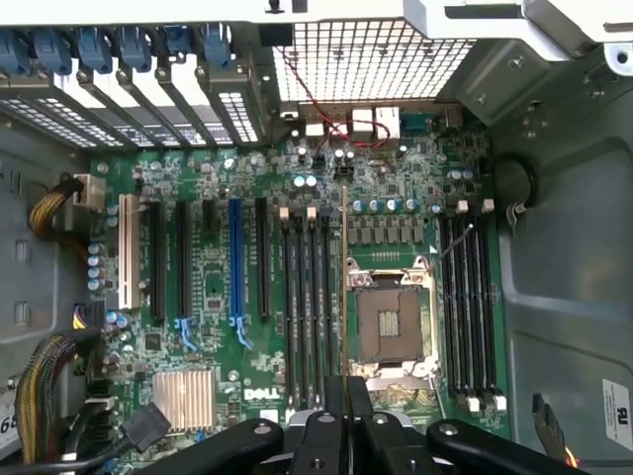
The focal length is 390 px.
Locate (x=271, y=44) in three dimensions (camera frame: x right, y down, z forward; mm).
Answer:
(-21, -95, 186)

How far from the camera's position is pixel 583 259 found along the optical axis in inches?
8.62

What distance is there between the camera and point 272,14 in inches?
6.44

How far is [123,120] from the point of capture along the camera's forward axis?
0.818 ft

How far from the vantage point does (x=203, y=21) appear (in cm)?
16.3

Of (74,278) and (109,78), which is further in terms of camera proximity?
(74,278)

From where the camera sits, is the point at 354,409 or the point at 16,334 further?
the point at 16,334

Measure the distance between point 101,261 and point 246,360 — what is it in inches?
5.37

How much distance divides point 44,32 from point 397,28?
0.570 feet

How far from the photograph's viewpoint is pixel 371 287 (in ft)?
1.00

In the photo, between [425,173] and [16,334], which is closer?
[16,334]

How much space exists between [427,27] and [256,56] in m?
0.09

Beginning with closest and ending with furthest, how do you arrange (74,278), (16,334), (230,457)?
(230,457) < (16,334) < (74,278)

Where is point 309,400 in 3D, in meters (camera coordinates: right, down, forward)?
(-0.005, 0.121, 0.296)

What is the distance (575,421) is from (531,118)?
18.8 centimetres

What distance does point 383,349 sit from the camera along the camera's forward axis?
0.30 m

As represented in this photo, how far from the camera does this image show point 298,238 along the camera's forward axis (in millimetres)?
306

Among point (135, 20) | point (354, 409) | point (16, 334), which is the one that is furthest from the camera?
point (16, 334)

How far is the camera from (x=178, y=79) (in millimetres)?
206

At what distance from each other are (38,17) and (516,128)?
278 mm

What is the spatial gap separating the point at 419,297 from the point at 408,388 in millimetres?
69

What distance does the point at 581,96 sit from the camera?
0.20m

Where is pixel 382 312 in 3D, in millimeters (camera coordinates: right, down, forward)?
(52, 55, 306)
